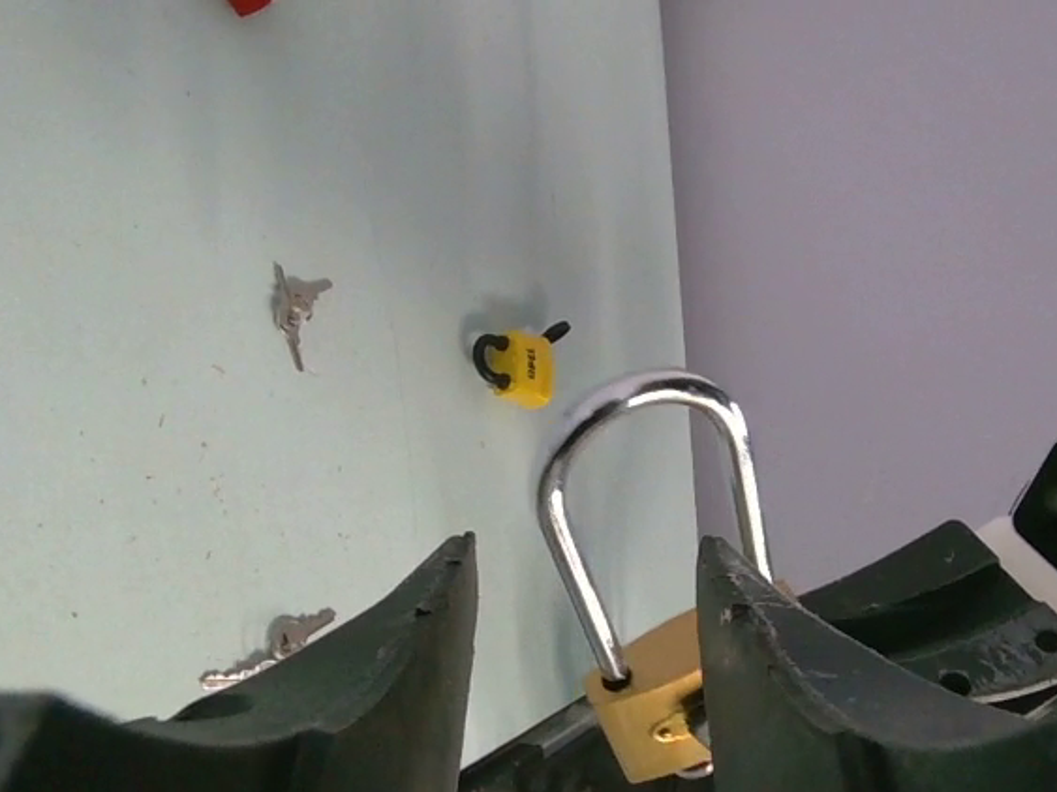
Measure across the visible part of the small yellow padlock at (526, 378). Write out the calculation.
Actual size ≈ 5.3 cm
Edge pixels: (518, 331), (531, 408)
Size in pixels = √((531 − 518)² + (408 − 331)²) = 78 px
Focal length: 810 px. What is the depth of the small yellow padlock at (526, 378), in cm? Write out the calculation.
Distance from the camera = focal length × actual size / size in pixels = 810 × 5.3 / 78 = 55.0 cm
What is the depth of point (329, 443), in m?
0.421
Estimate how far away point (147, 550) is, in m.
0.333
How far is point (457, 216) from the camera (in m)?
0.524
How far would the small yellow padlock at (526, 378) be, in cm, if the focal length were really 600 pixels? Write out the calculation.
Distance from the camera = focal length × actual size / size in pixels = 600 × 5.3 / 78 = 40.8 cm
